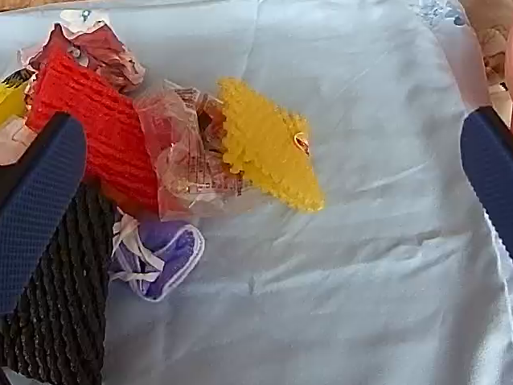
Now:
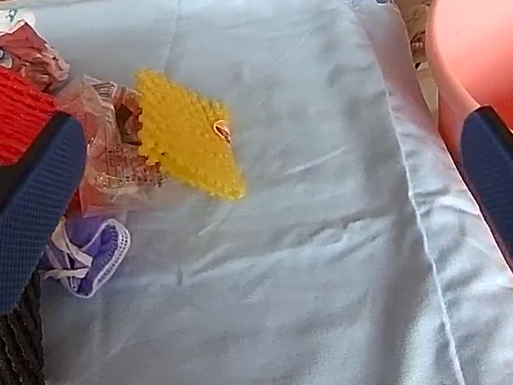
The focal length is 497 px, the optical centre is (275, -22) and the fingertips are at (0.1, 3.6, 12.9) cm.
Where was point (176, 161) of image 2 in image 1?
[261, 170]
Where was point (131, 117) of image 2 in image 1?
[211, 124]
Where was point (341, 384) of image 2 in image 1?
out of view
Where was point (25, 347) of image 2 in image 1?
[87, 348]
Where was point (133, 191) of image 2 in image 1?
[211, 198]
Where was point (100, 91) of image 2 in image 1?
[183, 96]
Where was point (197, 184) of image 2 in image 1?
[278, 195]
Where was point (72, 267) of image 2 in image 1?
[143, 270]
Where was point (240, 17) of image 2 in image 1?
[320, 31]
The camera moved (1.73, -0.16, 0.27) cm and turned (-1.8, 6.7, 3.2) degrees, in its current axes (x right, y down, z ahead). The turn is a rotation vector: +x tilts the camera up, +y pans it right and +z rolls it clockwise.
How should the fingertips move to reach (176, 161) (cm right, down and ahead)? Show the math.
In image 1: (261, 170)
Lens distortion: too large to triangulate
Estimated depth ≈ 21.5 cm
Right of the camera ≈ -4.6 cm
Down from the camera ≈ 8.4 cm
From the fingertips = (right, down, depth) − fingertips = (-4.6, 8.4, 21.5) − (0.1, 3.6, 12.9) = (-4.7, 4.8, 8.6) cm
Would closing now pinch that exact spot? no
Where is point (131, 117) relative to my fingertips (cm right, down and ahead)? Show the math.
In image 1: (211, 124)
Lens distortion: too large to triangulate
Estimated depth ≈ 23.6 cm
Right of the camera ≈ -7.3 cm
Down from the camera ≈ 7.0 cm
From the fingertips = (right, down, depth) − fingertips = (-7.3, 7.0, 23.6) − (0.1, 3.6, 12.9) = (-7.4, 3.4, 10.7) cm
Would closing now pinch that exact spot? no
